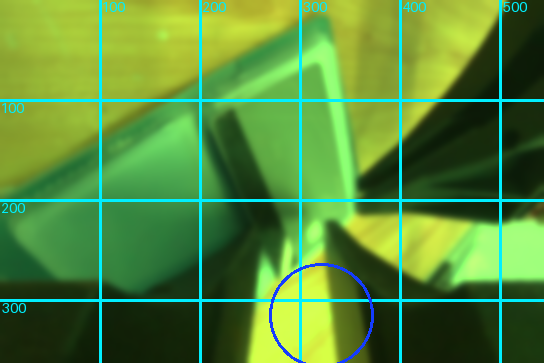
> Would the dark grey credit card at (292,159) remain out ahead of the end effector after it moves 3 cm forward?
no
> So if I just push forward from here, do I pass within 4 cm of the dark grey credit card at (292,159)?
yes
